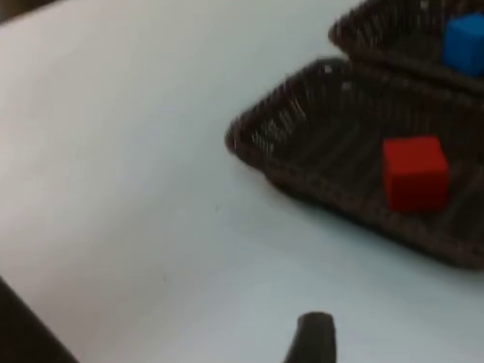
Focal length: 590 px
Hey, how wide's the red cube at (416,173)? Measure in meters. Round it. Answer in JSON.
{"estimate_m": 0.06}
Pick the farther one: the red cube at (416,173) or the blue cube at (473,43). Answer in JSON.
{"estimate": "blue cube"}
